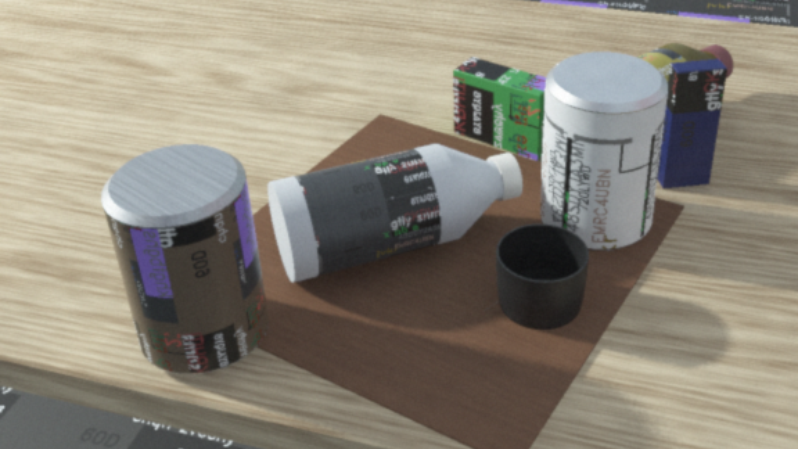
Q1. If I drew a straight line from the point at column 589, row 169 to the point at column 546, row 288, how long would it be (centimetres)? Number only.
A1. 8

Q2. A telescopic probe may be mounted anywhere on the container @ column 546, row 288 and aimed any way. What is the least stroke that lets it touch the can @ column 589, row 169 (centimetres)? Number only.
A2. 3

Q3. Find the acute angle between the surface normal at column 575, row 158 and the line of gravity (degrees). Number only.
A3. 90

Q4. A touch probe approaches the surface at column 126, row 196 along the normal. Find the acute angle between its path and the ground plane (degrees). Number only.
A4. 90

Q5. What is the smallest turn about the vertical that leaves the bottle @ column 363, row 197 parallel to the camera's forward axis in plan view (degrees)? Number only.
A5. 73

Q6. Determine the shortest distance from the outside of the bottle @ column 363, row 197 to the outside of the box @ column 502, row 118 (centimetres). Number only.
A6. 6

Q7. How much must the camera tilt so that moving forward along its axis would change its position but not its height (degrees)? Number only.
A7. 37

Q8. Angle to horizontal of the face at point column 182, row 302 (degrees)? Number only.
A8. 90

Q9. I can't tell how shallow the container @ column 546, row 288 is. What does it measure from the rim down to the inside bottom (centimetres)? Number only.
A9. 3

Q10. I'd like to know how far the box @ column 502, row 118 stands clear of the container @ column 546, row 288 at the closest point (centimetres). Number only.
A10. 13

